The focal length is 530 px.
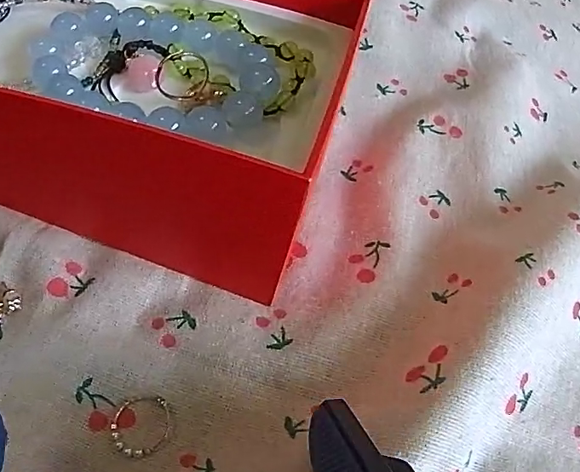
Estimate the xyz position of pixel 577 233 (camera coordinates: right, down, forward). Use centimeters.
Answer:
(10.2, -0.2, 16.5)

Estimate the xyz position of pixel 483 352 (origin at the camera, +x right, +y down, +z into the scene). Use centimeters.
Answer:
(5.3, 2.9, 13.2)

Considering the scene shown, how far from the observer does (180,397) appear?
13.6 centimetres

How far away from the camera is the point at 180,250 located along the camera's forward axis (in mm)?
146

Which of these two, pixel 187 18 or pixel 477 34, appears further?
pixel 477 34

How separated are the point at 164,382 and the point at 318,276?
57mm

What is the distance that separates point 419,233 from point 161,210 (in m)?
0.089

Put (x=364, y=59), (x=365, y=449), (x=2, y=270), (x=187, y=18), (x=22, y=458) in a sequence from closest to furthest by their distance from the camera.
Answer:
(x=365, y=449) < (x=22, y=458) < (x=2, y=270) < (x=187, y=18) < (x=364, y=59)

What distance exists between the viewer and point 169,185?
0.408 feet

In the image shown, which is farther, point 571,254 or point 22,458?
point 571,254

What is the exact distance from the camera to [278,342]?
147 millimetres

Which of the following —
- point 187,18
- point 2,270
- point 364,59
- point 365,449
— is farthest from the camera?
point 364,59

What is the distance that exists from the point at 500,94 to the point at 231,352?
168mm

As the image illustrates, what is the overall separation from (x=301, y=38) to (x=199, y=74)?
3.7cm

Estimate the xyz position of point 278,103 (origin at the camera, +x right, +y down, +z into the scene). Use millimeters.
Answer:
(-2, -38, 149)

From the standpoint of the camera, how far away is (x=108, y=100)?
136 mm

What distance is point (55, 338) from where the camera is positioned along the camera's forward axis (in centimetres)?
13.7

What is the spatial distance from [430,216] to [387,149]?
0.032 m

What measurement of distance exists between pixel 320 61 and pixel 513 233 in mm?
86

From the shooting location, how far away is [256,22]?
169 millimetres

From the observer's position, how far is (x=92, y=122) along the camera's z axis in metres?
0.114

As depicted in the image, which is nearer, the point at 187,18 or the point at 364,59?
the point at 187,18

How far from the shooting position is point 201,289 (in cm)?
15.4
